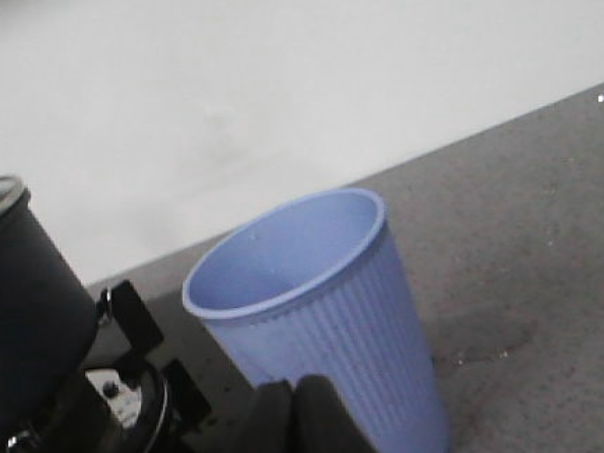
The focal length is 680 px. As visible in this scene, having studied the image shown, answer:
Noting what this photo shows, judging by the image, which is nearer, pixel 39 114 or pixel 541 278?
pixel 541 278

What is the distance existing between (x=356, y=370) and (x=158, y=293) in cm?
34.8

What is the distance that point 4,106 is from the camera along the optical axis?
0.585 m

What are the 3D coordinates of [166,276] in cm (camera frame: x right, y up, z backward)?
(-11.5, -4.3, -57.9)

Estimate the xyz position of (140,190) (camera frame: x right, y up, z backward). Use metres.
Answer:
(-0.145, 0.032, -0.613)

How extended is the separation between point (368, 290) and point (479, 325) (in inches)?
5.05

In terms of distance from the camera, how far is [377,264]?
225mm

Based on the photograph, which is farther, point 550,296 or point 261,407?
point 550,296

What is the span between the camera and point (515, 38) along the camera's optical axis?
54.4 cm

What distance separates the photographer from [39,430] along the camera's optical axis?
1.038ft

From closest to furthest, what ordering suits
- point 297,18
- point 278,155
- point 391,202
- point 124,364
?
1. point 124,364
2. point 391,202
3. point 297,18
4. point 278,155

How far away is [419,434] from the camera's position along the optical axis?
253 mm

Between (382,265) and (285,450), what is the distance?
0.476 feet

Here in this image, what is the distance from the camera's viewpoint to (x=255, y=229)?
11.23 inches

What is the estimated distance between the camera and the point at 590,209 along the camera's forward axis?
1.246 feet

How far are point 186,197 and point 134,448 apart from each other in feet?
0.988

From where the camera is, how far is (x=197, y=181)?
60.7cm

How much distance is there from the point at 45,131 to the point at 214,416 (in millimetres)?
347

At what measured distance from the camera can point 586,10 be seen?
53.3 cm

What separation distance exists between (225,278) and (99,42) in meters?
0.357

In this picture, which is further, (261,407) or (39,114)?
(39,114)

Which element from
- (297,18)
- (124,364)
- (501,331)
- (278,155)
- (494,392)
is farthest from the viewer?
(278,155)

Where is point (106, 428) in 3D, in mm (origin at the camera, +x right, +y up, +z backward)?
(-107, -110, -371)
